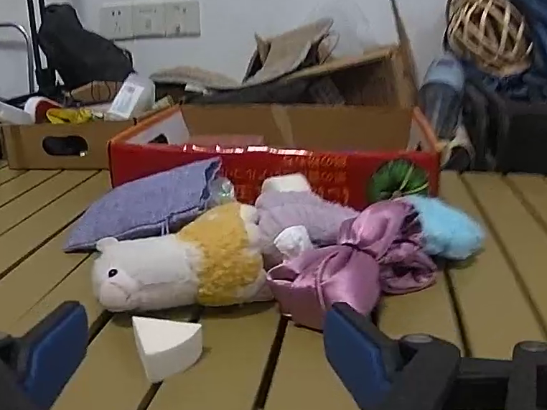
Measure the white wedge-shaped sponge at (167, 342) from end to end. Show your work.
Physical span ≈ 3.4 cm
Opposite edges: (167, 319), (167, 378)
Span in pixels = 378 − 319 = 59 px
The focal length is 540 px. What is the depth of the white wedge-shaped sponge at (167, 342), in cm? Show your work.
Depth = focal length × physical span / span in pixels = 540 × 3.4 / 59 = 31.1 cm
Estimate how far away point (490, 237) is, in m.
0.44
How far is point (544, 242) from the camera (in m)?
0.42
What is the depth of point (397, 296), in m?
0.36
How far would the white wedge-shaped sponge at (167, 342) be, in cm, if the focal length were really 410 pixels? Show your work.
Depth = focal length × physical span / span in pixels = 410 × 3.4 / 59 = 23.6 cm
